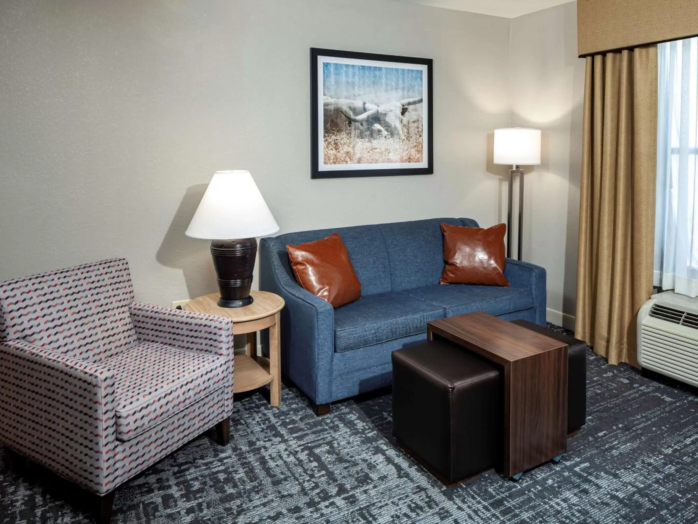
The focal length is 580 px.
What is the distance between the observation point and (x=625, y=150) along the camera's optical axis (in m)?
3.54

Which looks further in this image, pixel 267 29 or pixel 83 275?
pixel 267 29

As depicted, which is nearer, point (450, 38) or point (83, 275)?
point (83, 275)

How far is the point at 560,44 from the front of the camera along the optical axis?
4.12 metres

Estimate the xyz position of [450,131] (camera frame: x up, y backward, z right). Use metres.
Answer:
(0.98, -4.36, 0.76)

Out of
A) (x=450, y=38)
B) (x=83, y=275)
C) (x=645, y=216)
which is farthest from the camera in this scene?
(x=450, y=38)

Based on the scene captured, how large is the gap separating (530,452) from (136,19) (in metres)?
2.98

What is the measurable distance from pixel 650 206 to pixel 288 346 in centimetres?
232

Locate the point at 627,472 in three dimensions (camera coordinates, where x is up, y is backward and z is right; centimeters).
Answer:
(-89, -242, 118)

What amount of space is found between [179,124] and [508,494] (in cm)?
260

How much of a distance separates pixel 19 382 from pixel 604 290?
10.8ft

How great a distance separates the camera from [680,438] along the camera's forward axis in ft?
8.84

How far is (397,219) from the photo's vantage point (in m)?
4.23

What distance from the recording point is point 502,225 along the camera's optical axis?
4.02 meters

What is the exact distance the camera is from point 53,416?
2268 mm

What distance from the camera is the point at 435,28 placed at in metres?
4.19

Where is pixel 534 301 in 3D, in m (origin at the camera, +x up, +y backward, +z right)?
(-0.26, -3.75, 1.21)

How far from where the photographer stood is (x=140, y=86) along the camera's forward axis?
327 centimetres

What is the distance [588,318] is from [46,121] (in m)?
3.51

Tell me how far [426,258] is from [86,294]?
214 centimetres

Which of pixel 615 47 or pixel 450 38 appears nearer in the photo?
pixel 615 47

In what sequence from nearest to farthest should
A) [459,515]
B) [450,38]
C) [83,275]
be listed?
[459,515], [83,275], [450,38]

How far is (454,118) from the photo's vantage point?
4368 mm
